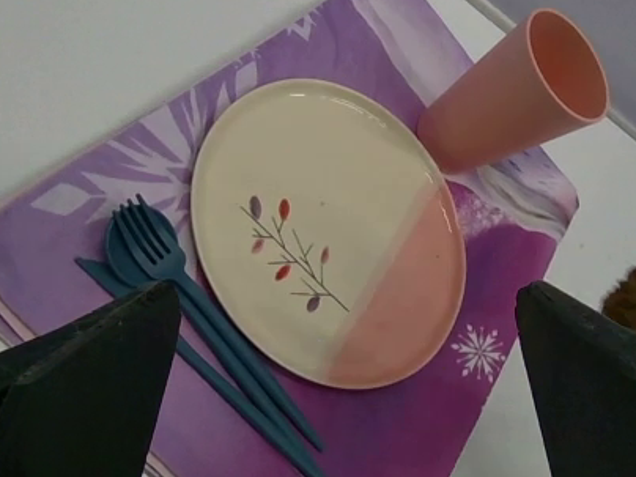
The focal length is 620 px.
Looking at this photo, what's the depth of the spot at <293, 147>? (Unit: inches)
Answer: The camera is 16.0 inches from the spot at <293, 147>.
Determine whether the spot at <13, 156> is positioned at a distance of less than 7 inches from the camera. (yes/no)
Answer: no
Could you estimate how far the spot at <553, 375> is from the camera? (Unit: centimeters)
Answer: Close to 12.1 centimeters.
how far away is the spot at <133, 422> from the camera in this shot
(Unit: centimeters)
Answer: Close to 12.7 centimeters.
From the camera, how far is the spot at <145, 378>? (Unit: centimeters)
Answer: Approximately 13.4 centimeters.
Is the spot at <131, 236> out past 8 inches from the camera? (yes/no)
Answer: yes
